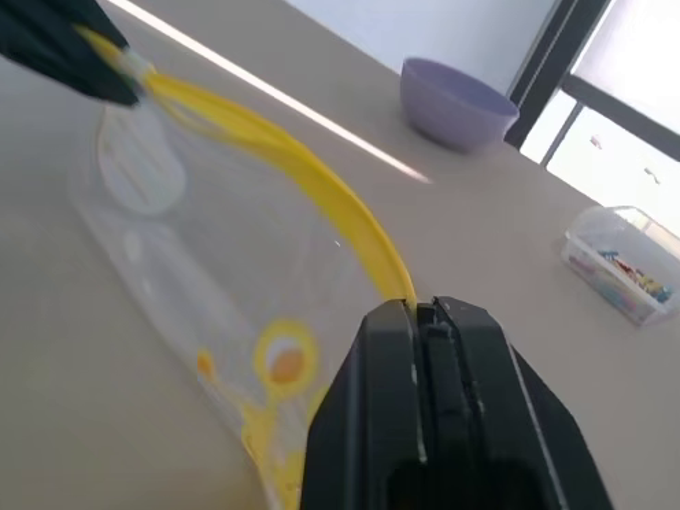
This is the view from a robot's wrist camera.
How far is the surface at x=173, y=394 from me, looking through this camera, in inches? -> 8.4 in
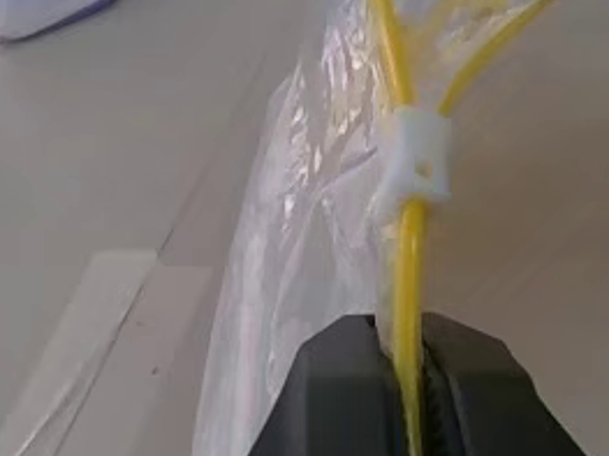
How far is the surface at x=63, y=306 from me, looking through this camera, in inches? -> 11.9 in
